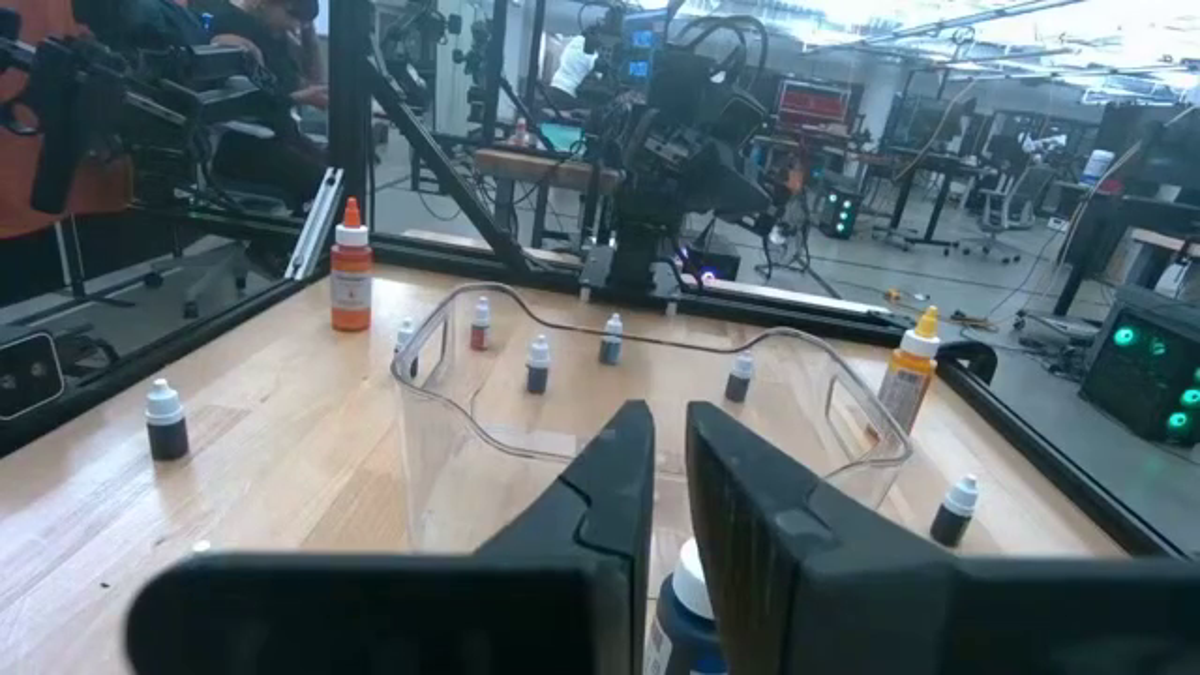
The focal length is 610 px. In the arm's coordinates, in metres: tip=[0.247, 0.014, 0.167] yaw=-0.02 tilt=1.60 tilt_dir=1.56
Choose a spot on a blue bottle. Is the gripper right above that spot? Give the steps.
Blue bottle: at (685, 604)
Spot straight below the gripper: below the picture
Error right in the picture ~ 0.035 m
Error up in the picture ~ 0.072 m
Picture right, in the arm's axes = (cos(yaw), sin(yaw)) = (cos(-0.02), sin(-0.02)) = (1.000, -0.020)
Picture up, in the arm's axes = (-sin(yaw), cos(yaw)) = (0.020, 1.000)
Move = error right * picture right + error up * picture up = 0.035 * (1.000, -0.020) + 0.072 * (0.020, 1.000) = (0.036, 0.071) m
Goal = tip + move = (0.247, 0.014) + (0.036, 0.071) = (0.283, 0.085) m
Length of the move = sqrt(0.036**2 + 0.071**2) = 0.080 m
Lined up (within 0.02 m)? 0.080 >= 0.02, so no
